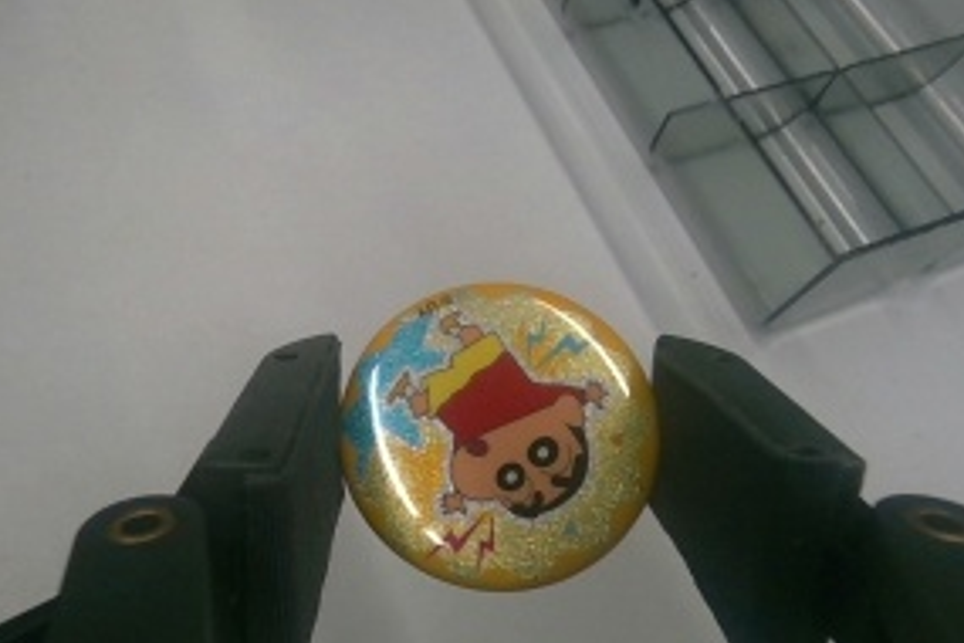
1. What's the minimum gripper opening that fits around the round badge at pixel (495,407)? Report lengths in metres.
0.036 metres.
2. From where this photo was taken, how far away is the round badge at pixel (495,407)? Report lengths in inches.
3.3 inches.
